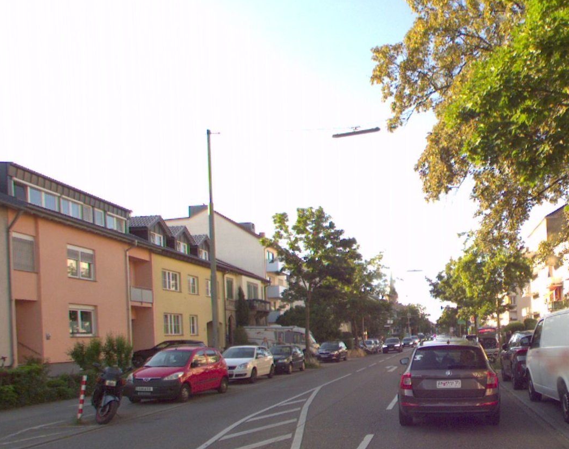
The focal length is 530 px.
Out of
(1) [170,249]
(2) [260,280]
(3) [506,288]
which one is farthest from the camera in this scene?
(2) [260,280]

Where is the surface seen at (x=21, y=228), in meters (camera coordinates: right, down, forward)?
(-11.19, 0.50, 28.37)

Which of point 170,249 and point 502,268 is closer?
point 502,268

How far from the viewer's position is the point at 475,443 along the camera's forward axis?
6601 mm

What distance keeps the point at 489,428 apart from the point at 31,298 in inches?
987

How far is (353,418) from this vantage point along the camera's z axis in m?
9.42

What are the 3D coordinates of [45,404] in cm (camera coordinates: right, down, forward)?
(-648, 515, 1664)

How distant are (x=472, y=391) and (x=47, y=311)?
25.3 metres

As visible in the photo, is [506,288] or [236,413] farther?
[506,288]

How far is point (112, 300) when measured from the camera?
33503 millimetres

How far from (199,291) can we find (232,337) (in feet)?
25.1

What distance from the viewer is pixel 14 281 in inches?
1081

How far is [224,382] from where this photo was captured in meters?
17.8

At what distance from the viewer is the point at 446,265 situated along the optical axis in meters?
54.7

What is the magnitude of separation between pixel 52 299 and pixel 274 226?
36.6ft

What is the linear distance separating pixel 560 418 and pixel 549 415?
0.52 meters

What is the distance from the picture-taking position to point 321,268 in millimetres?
28180

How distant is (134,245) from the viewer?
35.2 meters

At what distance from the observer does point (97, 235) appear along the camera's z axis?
33.2m

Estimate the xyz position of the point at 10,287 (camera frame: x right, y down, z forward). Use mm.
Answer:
(-11285, 3011, 26878)

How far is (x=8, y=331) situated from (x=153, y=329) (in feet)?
37.1

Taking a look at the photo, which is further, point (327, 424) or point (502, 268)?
point (502, 268)

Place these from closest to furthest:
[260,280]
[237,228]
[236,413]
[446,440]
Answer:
[446,440]
[236,413]
[260,280]
[237,228]
